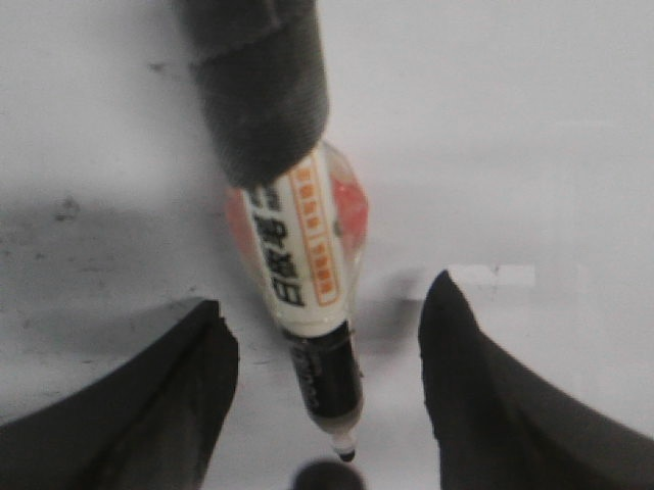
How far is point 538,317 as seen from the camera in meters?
0.14

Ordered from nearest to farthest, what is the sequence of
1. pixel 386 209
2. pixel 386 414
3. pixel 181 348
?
pixel 181 348, pixel 386 209, pixel 386 414

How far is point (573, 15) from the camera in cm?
9.4

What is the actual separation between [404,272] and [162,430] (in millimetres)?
68

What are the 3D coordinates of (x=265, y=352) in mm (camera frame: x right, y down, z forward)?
(-18, 37, 142)

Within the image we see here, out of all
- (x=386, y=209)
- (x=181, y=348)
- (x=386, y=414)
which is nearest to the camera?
(x=181, y=348)

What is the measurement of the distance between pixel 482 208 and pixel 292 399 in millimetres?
83

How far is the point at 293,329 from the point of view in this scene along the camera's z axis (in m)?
0.10

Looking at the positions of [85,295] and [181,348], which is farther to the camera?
[85,295]

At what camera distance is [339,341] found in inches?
4.14

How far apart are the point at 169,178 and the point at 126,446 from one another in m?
0.06

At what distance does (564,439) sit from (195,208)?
0.278 ft

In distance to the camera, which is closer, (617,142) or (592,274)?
(617,142)

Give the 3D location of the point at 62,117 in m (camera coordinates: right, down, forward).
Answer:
(-0.054, -0.021, 0.102)

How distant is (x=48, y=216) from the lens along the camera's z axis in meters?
0.12

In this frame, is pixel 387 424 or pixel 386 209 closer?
pixel 386 209

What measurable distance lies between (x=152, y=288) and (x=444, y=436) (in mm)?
77

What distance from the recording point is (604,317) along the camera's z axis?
0.14 m

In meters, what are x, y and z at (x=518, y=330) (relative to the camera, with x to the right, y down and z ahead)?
(0.053, 0.030, 0.140)

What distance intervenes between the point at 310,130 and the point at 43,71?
56 mm

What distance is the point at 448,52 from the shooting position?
3.81 inches

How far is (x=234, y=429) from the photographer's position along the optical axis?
0.16m

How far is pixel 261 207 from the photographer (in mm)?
87
